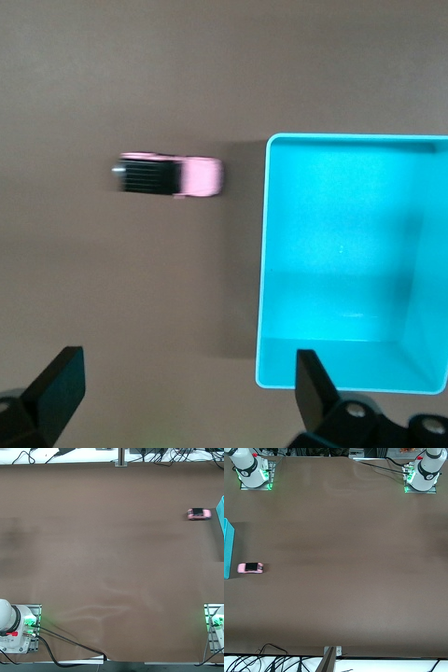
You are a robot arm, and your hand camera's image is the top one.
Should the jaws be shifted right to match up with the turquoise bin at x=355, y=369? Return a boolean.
True
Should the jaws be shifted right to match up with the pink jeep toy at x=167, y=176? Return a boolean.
False
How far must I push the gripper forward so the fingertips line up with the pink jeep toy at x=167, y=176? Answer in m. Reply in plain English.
Along the gripper's pointing direction, the pink jeep toy at x=167, y=176 lies ahead of the fingertips by 0.293 m.
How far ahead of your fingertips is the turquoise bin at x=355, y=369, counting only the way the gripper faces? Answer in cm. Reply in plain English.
Measured along the approach axis, the fingertips are short of the turquoise bin at x=355, y=369 by 29.2 cm.
